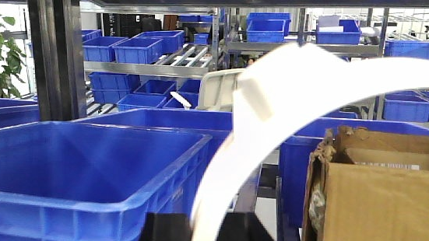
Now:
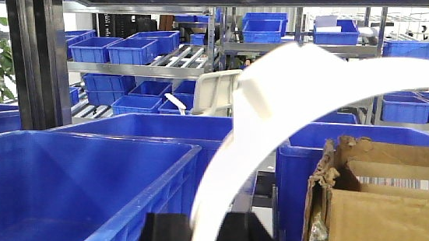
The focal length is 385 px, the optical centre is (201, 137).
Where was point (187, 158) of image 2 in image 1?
[200, 145]
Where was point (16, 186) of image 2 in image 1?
[43, 171]
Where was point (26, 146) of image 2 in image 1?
[52, 135]
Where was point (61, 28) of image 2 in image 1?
[79, 28]
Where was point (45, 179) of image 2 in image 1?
[68, 165]
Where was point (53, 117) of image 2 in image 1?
[70, 111]
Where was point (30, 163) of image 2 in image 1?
[55, 151]
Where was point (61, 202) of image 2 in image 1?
[83, 187]
